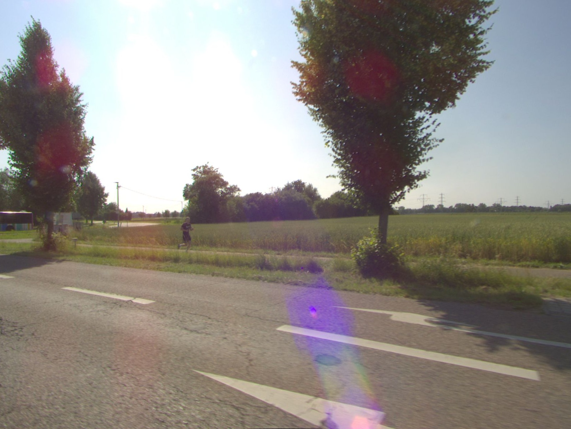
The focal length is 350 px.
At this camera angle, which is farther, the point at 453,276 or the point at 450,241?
the point at 450,241

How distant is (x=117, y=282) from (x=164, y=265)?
11.0ft

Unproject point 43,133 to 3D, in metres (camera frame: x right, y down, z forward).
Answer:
(-12.77, -4.10, 18.51)

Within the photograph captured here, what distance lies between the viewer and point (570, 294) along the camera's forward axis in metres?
7.42

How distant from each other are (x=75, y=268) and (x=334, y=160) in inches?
360

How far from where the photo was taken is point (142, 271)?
10900 mm

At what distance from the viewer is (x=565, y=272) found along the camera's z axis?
10.7 meters

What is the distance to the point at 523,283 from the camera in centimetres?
824

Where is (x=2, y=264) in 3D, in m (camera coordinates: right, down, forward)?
(-10.30, 1.75, 12.66)

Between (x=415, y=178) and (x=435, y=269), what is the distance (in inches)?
97.5

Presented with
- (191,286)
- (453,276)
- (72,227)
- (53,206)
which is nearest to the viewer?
(191,286)

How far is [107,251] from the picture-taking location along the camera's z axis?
17241mm

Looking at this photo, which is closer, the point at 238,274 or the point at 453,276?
the point at 453,276

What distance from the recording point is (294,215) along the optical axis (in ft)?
252

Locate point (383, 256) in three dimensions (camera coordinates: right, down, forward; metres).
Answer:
(2.69, 1.09, 9.55)

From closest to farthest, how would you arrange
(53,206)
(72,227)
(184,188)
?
(53,206), (72,227), (184,188)

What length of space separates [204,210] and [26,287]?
165ft

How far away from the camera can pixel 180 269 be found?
1122 centimetres

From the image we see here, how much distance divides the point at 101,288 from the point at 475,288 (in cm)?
889

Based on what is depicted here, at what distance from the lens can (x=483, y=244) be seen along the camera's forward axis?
13.4m

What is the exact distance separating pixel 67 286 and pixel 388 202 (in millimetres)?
8401

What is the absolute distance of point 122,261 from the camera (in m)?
13.7

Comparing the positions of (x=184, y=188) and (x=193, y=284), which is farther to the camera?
(x=184, y=188)
